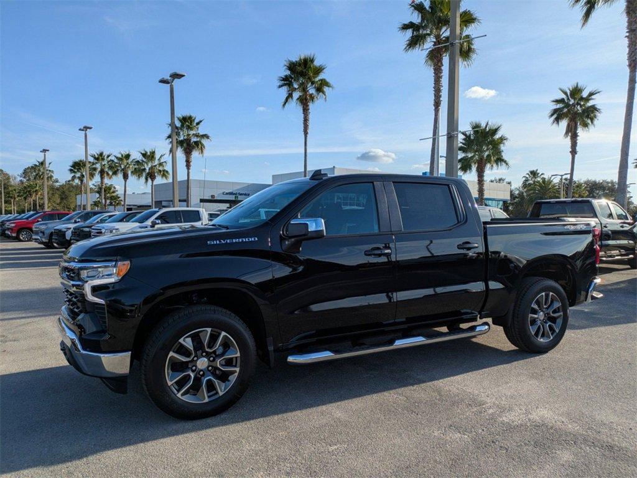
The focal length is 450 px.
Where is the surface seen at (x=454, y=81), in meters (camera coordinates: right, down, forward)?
(3.42, -3.95, 11.41)

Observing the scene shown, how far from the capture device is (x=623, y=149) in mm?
17500

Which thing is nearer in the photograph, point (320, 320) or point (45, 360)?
point (320, 320)

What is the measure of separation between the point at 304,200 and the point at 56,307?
6.00 meters

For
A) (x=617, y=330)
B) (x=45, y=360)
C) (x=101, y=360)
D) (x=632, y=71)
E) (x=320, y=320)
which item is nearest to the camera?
(x=101, y=360)

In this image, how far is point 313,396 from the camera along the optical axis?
4059mm

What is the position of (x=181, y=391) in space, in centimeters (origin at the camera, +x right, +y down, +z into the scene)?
(-107, 119, 353)

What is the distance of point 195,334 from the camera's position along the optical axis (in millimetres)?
3572

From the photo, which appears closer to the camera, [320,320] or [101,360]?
[101,360]

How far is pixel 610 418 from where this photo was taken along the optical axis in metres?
3.58

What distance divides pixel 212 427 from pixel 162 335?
81 cm

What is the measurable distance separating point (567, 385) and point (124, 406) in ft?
13.2

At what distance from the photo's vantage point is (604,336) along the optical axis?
5.95 metres

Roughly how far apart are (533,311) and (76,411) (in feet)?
15.4

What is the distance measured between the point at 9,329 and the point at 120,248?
4264 mm

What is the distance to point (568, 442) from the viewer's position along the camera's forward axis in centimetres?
322

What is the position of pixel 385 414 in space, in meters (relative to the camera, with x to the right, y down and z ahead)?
(0.54, 1.42, 3.65)

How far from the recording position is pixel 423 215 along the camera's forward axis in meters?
4.65

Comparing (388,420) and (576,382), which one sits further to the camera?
(576,382)

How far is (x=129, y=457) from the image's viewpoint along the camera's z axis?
121 inches

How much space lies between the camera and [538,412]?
12.1ft

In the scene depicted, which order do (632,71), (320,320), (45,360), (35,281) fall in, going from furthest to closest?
(632,71), (35,281), (45,360), (320,320)

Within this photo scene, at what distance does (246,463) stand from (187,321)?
1116 millimetres
